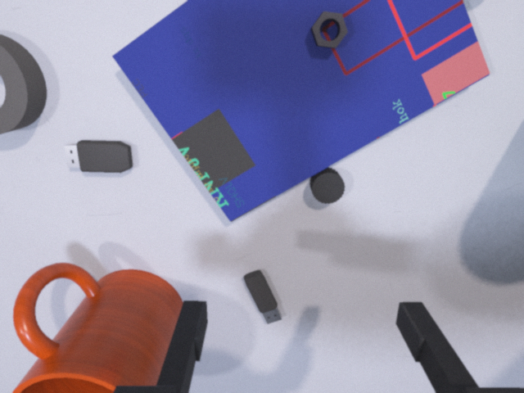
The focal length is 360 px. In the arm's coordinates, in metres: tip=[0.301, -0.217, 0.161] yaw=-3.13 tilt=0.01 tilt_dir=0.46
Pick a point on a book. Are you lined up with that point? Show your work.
Book: pixel (291, 89)
Where the gripper would land: (289, 224)
Offset right in the image ≈ -0.002 m
Offset up in the image ≈ 0.091 m
Image right, in the arm's axes = (cos(yaw), sin(yaw)) = (cos(-3.13), sin(-3.13)) = (-1.000, -0.012)
Image up, in the arm's axes = (-sin(yaw), cos(yaw)) = (0.012, -1.000)
Move = offset right × image right + offset up × image up = -0.002 × (-1.000, -0.012) + 0.091 × (0.012, -1.000) = (0.003, -0.091) m
Target = tip + move = (0.301, -0.217) + (0.003, -0.091) = (0.304, -0.308) m
Distance to move = √(0.003² + (-0.091)²) = 0.091 m
Lined up (within 0.02 m)? 0.091 ≥ 0.02, so no
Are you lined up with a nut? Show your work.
Nut: pixel (340, 27)
Where the gripper would land: (289, 224)
Offset right in the image ≈ 0.020 m
Offset up in the image ≈ 0.122 m
Image right, in the arm's axes = (cos(yaw), sin(yaw)) = (cos(-3.13), sin(-3.13)) = (-1.000, -0.012)
Image up, in the arm's axes = (-sin(yaw), cos(yaw)) = (0.012, -1.000)
Move = offset right × image right + offset up × image up = 0.020 × (-1.000, -0.012) + 0.122 × (0.012, -1.000) = (-0.019, -0.122) m
Target = tip + move = (0.301, -0.217) + (-0.019, -0.122) = (0.282, -0.339) m
Distance to move = √((-0.019)² + (-0.122)²) = 0.123 m
Lined up (within 0.02 m)? 0.123 ≥ 0.02, so no
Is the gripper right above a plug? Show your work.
Plug: pixel (263, 295)
Where the gripper would land: (289, 224)
Offset right in the image ≈ -0.018 m
Offset up in the image ≈ -0.054 m
Image right, in the arm's axes = (cos(yaw), sin(yaw)) = (cos(-3.13), sin(-3.13)) = (-1.000, -0.012)
Image up, in the arm's axes = (-sin(yaw), cos(yaw)) = (0.012, -1.000)
Move = offset right × image right + offset up × image up = -0.018 × (-1.000, -0.012) + (-0.054) × (0.012, -1.000) = (0.017, 0.054) m
Target = tip + move = (0.301, -0.217) + (0.017, 0.054) = (0.318, -0.163) m
Distance to move = √(0.017² + 0.054²) = 0.057 m
Lined up (within 0.02 m)? 0.057 ≥ 0.02, so no
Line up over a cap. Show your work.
Cap: pixel (327, 186)
Where the gripper would land: (289, 224)
Offset right in the image ≈ 0.021 m
Offset up in the image ≈ 0.033 m
Image right, in the arm's axes = (cos(yaw), sin(yaw)) = (cos(-3.13), sin(-3.13)) = (-1.000, -0.012)
Image up, in the arm's axes = (-sin(yaw), cos(yaw)) = (0.012, -1.000)
Move = offset right × image right + offset up × image up = 0.021 × (-1.000, -0.012) + 0.033 × (0.012, -1.000) = (-0.021, -0.033) m
Target = tip + move = (0.301, -0.217) + (-0.021, -0.033) = (0.280, -0.250) m
Distance to move = √((-0.021)² + (-0.033)²) = 0.039 m
Lined up to begin with (within 0.02 m)? 0.039 ≥ 0.02, so no
